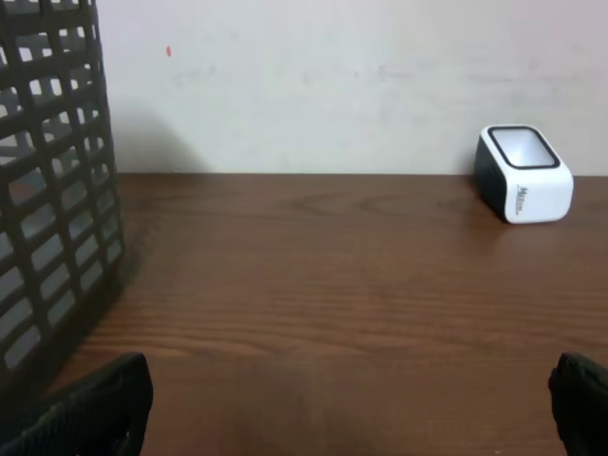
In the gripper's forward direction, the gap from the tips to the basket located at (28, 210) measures 14.8 centimetres.
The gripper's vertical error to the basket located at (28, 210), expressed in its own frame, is 2.2 centimetres down.
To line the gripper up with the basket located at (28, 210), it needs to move 18.5 centimetres to the left.
